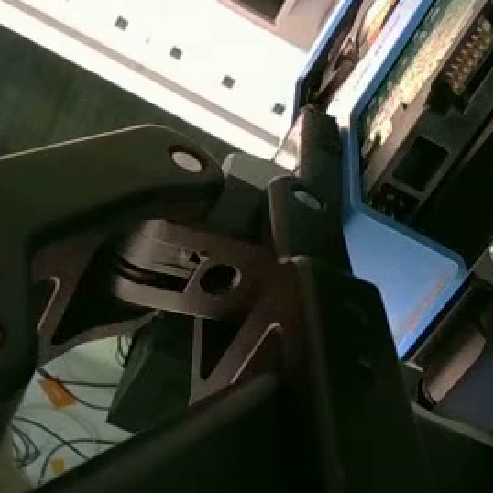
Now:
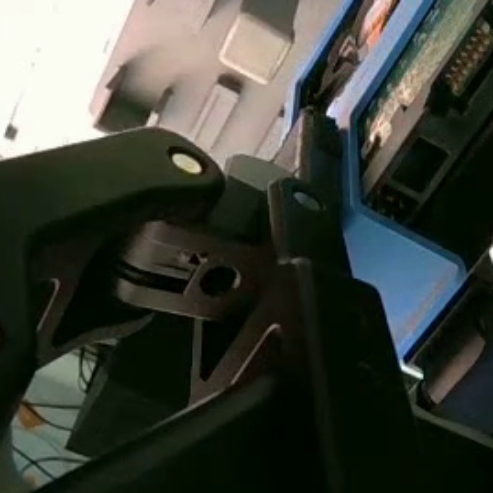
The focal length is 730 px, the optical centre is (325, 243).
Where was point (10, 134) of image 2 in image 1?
[120, 24]
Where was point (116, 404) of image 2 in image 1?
[161, 375]
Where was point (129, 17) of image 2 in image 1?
out of view
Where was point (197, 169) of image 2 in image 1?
on the gripper
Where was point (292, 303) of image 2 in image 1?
on the gripper
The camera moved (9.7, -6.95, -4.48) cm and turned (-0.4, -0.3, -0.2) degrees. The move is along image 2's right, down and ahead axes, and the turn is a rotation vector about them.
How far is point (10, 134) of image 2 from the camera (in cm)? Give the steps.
Same point in image 1: (120, 24)
Lens distortion: small
With the camera's turn undone = (120, 24) rotated by (0.4, 0.3, 0.2) degrees = (124, 18)
Parallax in y = 18 - 134 = -116 px
Pixels from centre = 18 - 243 = -225 px
Depth = (focal length * move down - pixels from centre * move ahead) / parallax = (730 * (-6.95) - (-225) * (-4.48)) / (-116) = (-5073.5 - 1008) / (-116) = -6081.5 / (-116) = 52.4 cm
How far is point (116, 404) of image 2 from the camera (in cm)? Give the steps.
Same point in image 1: (161, 375)
Lens distortion: small
With the camera's turn undone = (161, 375) rotated by (0.4, 0.3, 0.2) degrees = (165, 369)
Parallax in x = 165 - 116 = 49 px
Pixels from centre = 165 - 325 = -160 px
Depth = (focal length * move right - pixels from centre * move ahead) / parallax = (730 * 9.7 - (-160) * (-4.48)) / 49 = (7081 - 716.8) / 49 = 6364.2 / 49 = 129.9 cm
